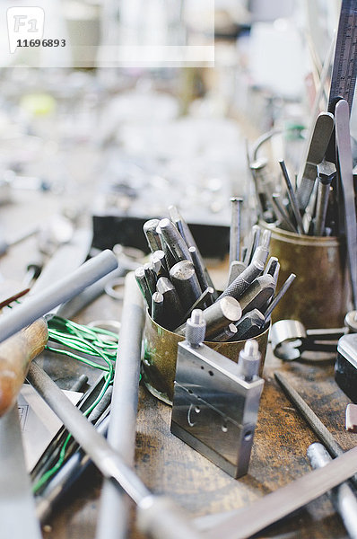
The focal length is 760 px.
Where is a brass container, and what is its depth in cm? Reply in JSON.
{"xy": [169, 353], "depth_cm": 44.0}
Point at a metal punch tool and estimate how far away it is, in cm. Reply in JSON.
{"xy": [216, 399], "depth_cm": 40.2}
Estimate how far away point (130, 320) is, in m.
0.486
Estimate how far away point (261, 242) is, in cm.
46.9
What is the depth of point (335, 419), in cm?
46.0
